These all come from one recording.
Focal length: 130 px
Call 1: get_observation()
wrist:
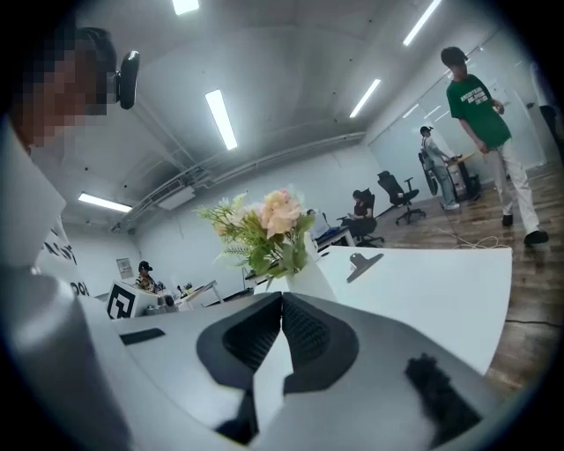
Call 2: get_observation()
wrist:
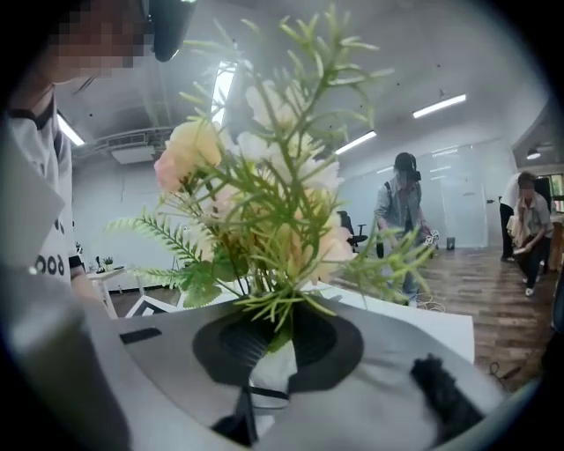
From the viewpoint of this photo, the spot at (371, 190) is 375.6 centimetres away.
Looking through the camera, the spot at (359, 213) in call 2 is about 420.6 centimetres away.
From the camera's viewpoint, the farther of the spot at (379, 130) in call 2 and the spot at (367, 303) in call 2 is the spot at (379, 130) in call 2.
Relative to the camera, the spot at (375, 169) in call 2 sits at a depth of 355.5 centimetres.
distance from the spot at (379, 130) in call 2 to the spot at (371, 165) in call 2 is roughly 117.9 centimetres
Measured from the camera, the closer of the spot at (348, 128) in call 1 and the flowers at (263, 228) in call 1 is the flowers at (263, 228) in call 1.
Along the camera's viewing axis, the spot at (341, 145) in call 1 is 396.7 centimetres out.
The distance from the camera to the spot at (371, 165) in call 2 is 363.6 centimetres.
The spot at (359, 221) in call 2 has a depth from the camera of 418.3 centimetres.
